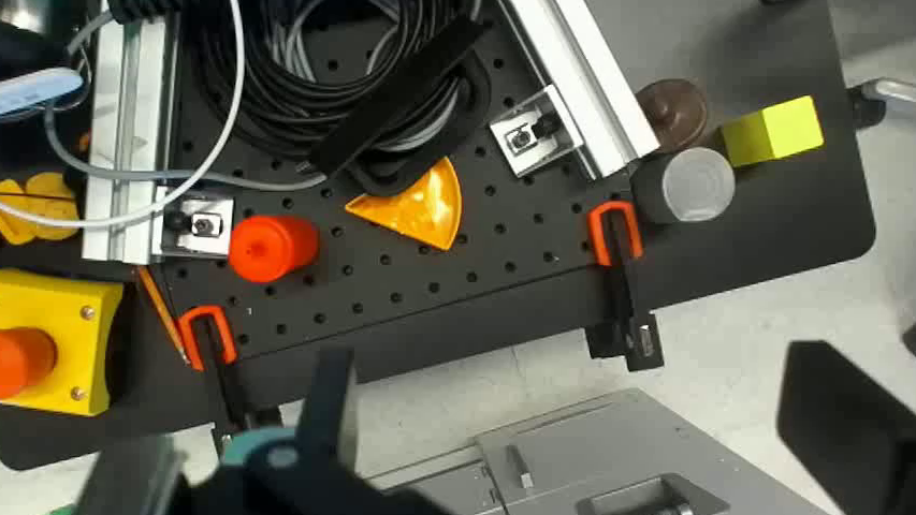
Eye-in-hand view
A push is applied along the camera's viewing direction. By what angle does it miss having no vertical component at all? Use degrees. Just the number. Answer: 83
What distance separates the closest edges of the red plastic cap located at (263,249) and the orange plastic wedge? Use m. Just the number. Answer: 0.024
